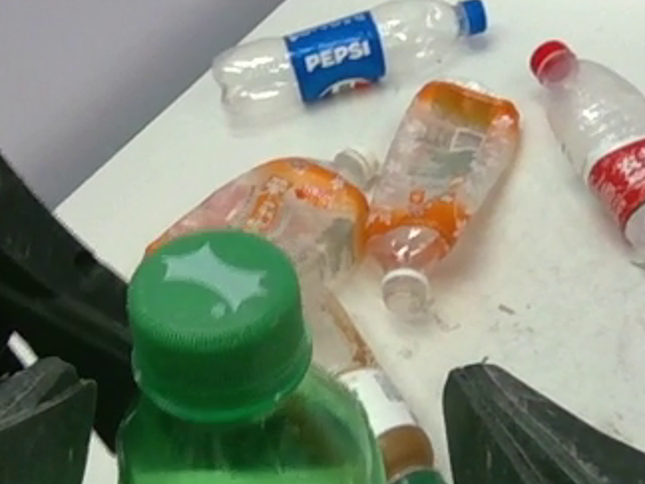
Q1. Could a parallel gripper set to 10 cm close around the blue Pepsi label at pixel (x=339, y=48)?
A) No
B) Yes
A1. B

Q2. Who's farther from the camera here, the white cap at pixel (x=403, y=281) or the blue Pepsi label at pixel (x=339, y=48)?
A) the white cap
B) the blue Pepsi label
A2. B

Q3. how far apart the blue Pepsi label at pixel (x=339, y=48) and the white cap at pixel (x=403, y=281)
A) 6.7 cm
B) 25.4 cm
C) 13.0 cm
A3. B

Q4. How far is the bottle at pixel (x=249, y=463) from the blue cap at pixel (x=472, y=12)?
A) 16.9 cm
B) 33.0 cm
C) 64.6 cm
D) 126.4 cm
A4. C

